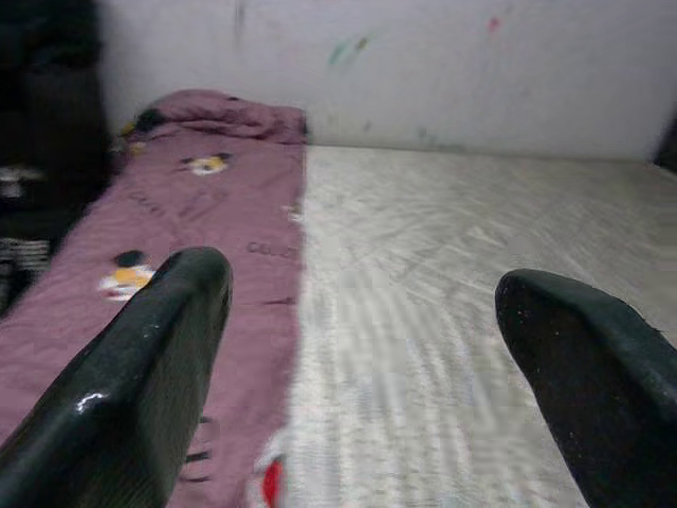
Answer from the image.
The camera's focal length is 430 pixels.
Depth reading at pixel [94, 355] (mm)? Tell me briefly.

Maybe 61 mm.

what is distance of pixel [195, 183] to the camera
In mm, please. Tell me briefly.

982 mm from the camera.

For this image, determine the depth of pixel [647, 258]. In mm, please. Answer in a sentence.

That's 940 mm.

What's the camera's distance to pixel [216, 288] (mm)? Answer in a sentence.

The depth is 89 mm.

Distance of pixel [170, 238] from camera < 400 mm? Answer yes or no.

No.

